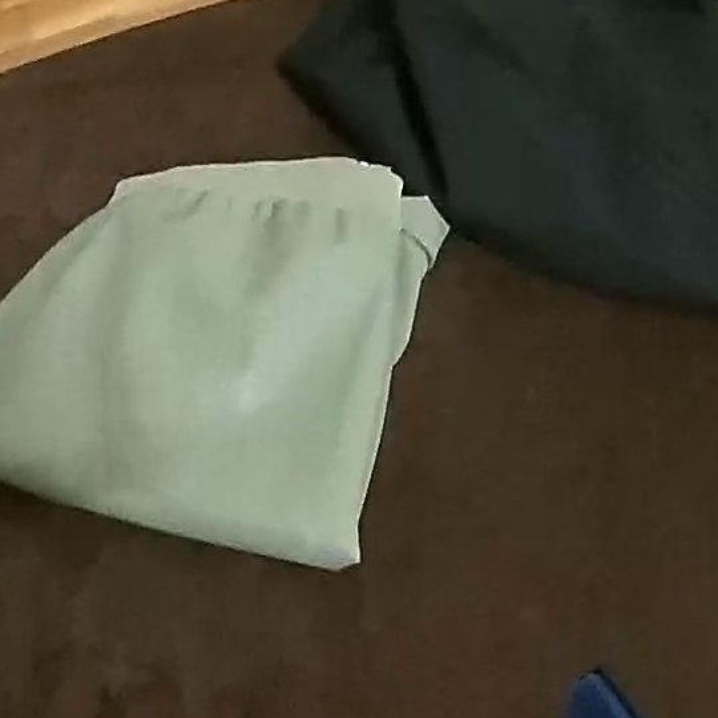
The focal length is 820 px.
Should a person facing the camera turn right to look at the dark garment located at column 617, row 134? no
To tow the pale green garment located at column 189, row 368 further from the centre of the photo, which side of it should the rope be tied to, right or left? left
